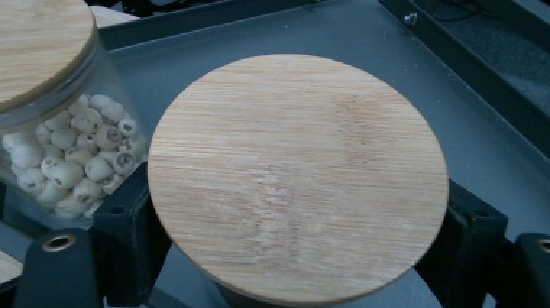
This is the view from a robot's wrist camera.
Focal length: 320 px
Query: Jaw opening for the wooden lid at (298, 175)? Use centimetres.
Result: It's about 6.2 cm across.
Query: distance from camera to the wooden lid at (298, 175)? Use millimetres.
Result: The depth is 65 mm.
